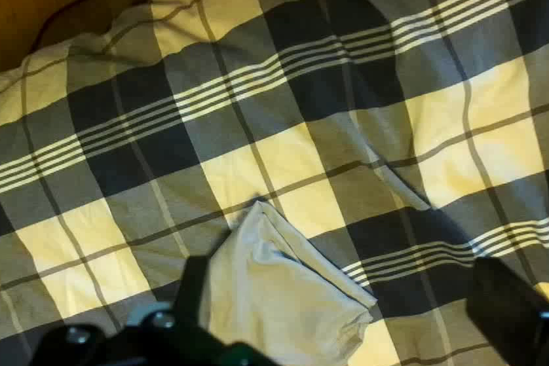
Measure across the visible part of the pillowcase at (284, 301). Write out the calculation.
Actual size ≈ 25.7 cm
Opposite edges: (216, 251), (354, 353)
Size in pixels = √((354 - 216)² + (353 - 251)²) = 172 px
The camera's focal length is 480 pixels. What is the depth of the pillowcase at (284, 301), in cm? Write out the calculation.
Depth = focal length · actual size / size in pixels = 480 · 25.7 / 172 = 71.7 cm
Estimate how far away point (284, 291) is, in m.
0.693
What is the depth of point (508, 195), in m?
0.636
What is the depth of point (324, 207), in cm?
67.1
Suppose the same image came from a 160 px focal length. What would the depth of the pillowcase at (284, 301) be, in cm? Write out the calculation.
Depth = focal length · actual size / size in pixels = 160 · 25.7 / 172 = 23.9 cm
